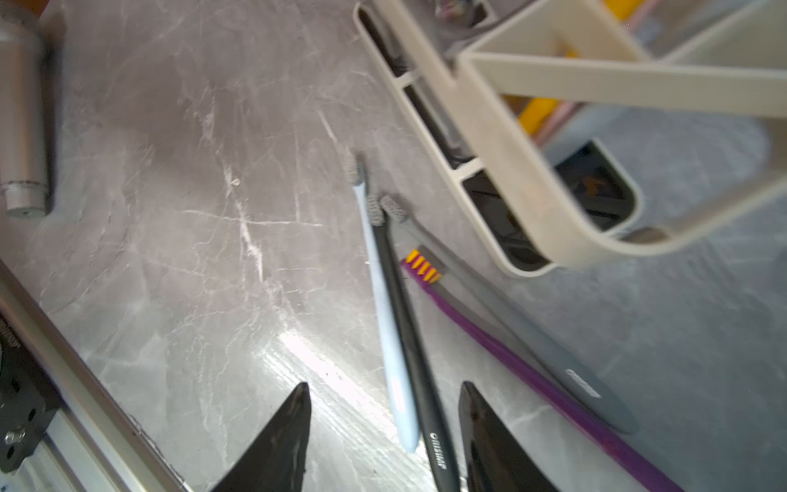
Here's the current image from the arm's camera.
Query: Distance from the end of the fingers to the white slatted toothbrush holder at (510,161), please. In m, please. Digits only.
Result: 0.083
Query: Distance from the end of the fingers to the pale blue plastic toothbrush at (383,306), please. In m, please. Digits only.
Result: 0.094
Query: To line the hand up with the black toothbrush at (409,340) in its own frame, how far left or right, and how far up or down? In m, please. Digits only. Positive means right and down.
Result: (0.015, 0.047)
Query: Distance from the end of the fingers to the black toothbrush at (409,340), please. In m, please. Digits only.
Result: 0.087
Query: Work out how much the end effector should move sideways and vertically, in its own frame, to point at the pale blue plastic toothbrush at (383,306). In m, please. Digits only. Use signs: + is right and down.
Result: (-0.002, 0.034)
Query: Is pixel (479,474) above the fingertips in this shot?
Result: no
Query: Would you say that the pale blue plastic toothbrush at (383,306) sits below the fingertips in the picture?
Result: no
